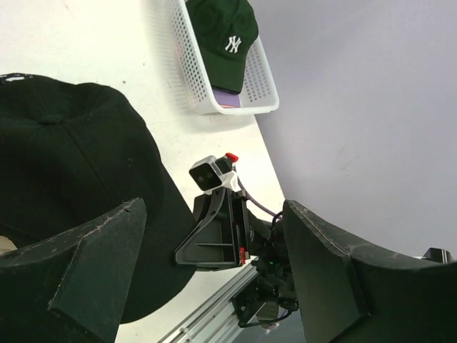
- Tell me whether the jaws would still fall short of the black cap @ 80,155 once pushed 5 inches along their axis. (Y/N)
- N
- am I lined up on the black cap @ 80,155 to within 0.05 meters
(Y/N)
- N
